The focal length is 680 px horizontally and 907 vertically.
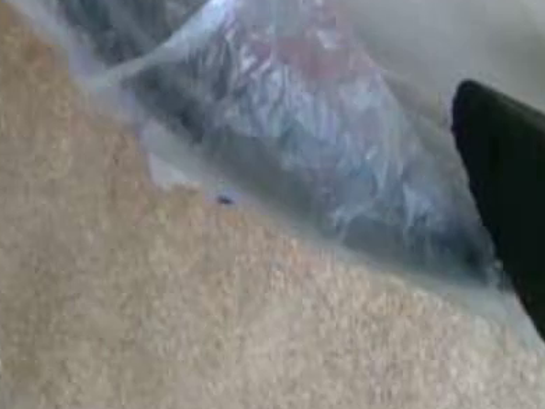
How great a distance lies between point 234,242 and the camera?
36.4 cm

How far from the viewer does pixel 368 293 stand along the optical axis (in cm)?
38.4

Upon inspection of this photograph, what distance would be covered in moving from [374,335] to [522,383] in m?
0.08

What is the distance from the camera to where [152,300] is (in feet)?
1.16

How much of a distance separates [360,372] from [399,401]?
2.4cm

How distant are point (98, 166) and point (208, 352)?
0.305ft

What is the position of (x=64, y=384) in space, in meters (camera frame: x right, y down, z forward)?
(-0.108, 0.070, 0.346)

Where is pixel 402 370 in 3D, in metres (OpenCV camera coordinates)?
(0.065, 0.065, 0.391)

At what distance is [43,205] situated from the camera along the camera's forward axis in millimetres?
337

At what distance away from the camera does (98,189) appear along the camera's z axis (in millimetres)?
344

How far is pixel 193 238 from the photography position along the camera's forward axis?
0.36 metres

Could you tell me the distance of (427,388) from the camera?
15.56 inches

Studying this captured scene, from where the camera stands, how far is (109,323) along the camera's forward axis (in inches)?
13.78

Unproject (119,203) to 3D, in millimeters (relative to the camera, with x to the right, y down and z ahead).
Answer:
(-80, 0, 347)

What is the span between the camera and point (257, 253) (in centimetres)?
36.7
